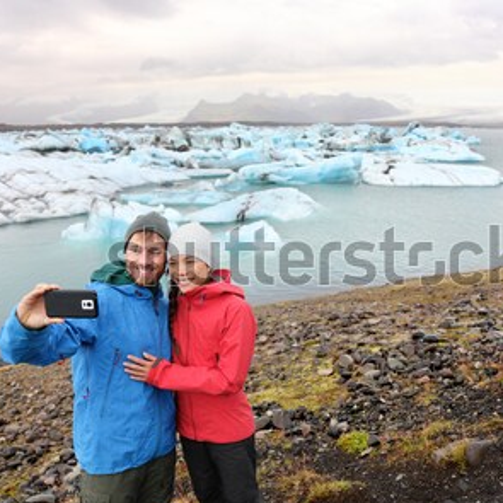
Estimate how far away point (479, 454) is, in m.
3.981
